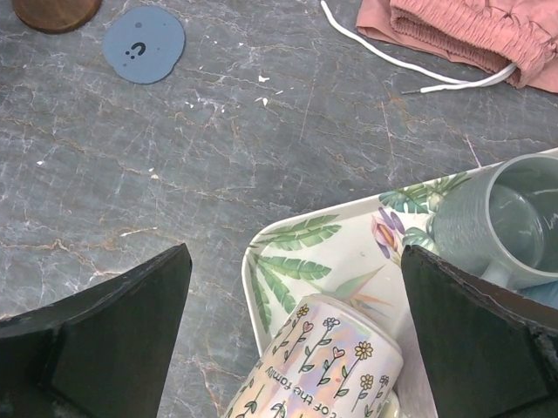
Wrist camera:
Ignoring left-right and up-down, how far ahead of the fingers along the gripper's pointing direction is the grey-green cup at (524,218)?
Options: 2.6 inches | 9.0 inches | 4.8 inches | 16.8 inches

4.8 inches

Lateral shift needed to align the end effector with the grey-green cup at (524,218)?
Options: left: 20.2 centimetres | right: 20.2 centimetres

right: 20.2 centimetres

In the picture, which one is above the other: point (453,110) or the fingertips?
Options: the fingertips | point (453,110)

point (453,110)

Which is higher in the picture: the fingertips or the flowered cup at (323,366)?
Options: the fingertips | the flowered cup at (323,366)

the fingertips

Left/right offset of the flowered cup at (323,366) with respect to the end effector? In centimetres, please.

right: 1.7 centimetres

